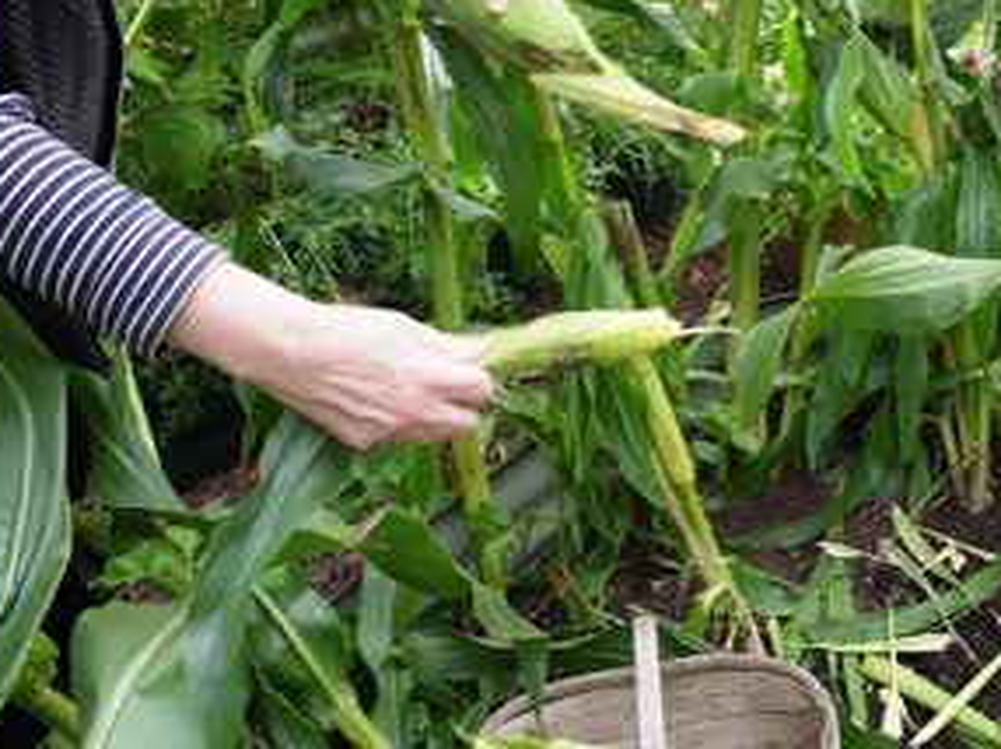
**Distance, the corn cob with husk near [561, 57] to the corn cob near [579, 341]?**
0.28 meters

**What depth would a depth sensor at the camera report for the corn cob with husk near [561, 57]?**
1.75 meters

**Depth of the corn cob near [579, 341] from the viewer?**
1.56 meters

